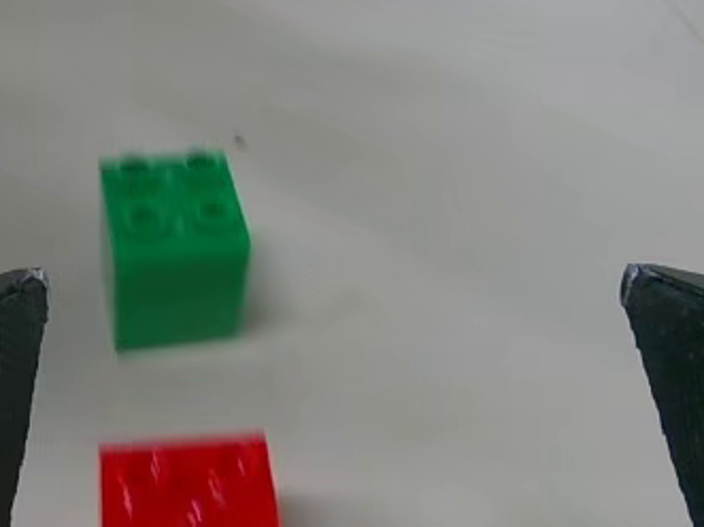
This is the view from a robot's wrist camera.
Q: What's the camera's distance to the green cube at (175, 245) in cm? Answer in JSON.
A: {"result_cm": 18.4}
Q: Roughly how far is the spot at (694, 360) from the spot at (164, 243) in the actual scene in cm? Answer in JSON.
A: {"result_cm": 12.0}
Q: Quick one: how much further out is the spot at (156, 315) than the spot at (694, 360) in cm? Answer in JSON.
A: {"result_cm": 10.3}
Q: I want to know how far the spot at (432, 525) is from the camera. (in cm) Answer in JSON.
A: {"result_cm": 18.5}
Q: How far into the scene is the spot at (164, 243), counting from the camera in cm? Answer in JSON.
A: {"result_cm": 18.3}
